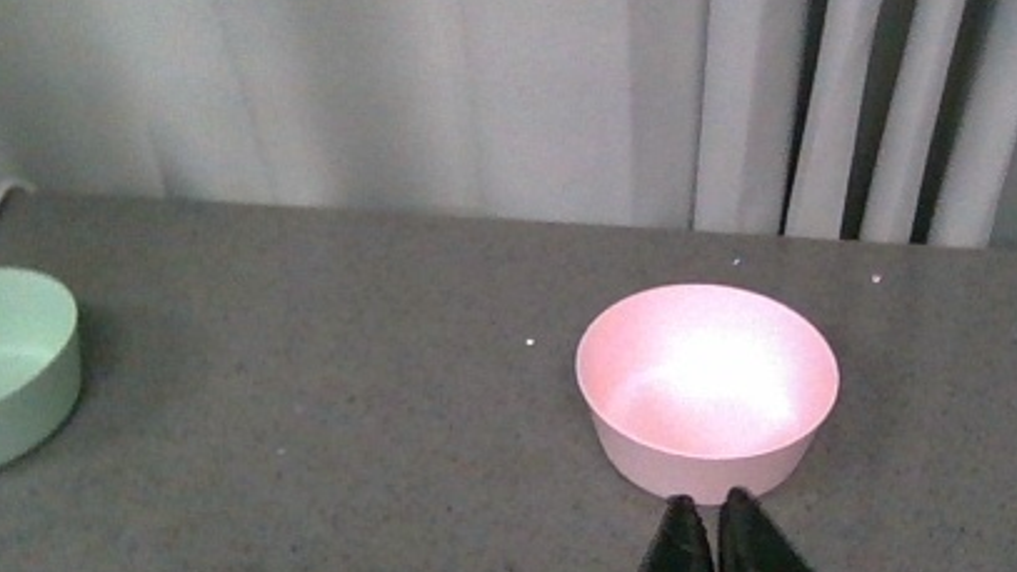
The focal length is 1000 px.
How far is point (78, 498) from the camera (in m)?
0.441
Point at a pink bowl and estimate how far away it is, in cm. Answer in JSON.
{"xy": [708, 383], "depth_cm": 50.3}
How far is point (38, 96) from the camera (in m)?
0.631
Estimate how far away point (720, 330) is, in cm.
50.3
